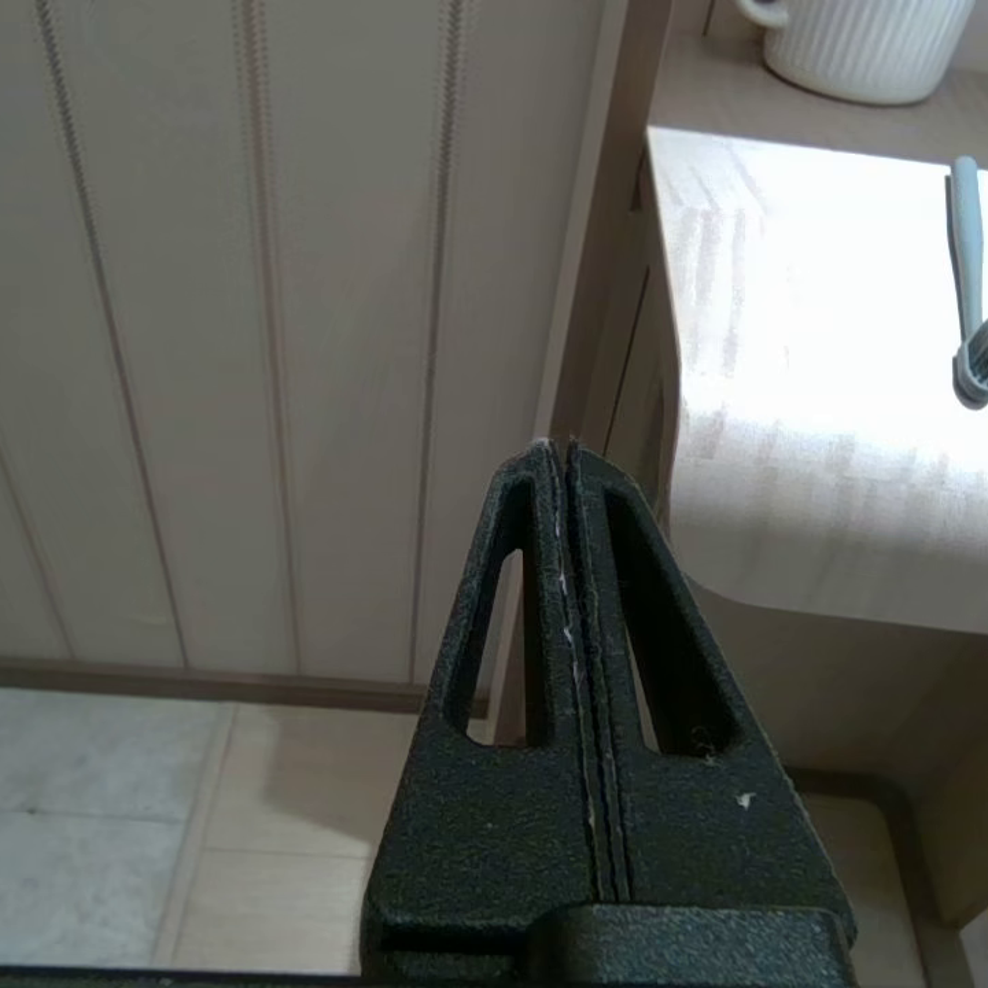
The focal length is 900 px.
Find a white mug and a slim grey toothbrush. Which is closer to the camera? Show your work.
White mug: at (862, 50), depth ≈ 42.7 cm
Slim grey toothbrush: at (984, 351), depth ≈ 26.1 cm
Compare the depths: 26.1 < 42.7
Closer to the camera: slim grey toothbrush
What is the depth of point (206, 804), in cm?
100.0
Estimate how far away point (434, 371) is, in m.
0.738
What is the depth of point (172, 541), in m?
0.902
